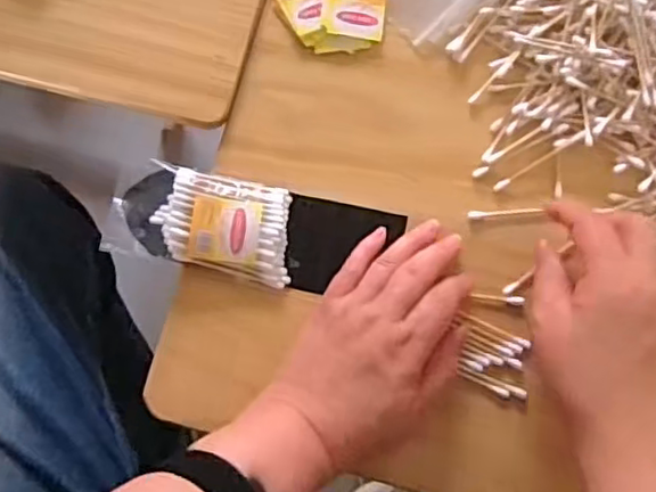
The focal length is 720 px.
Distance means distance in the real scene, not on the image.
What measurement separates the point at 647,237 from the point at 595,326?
66 millimetres

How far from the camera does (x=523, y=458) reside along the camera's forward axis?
471 mm

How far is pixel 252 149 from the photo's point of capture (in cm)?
46.8

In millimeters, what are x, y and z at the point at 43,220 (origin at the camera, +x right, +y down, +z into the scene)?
(-218, -22, 547)

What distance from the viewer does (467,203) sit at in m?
0.482

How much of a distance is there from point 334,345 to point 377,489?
535mm

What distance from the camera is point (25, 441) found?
0.458 metres

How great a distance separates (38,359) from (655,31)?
470 mm

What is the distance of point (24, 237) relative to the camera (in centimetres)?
53.1

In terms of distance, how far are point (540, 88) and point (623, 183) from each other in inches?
3.25

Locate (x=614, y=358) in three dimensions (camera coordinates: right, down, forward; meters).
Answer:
(0.146, 0.054, 0.392)

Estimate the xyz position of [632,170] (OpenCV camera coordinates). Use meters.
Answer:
(0.201, -0.053, 0.482)

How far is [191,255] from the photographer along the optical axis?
0.450 metres

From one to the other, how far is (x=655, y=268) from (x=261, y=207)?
9.07 inches

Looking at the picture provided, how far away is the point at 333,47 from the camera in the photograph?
48.4cm

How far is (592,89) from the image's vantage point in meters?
0.475

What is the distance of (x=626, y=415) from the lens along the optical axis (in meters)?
0.389

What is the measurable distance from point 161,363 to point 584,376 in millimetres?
243
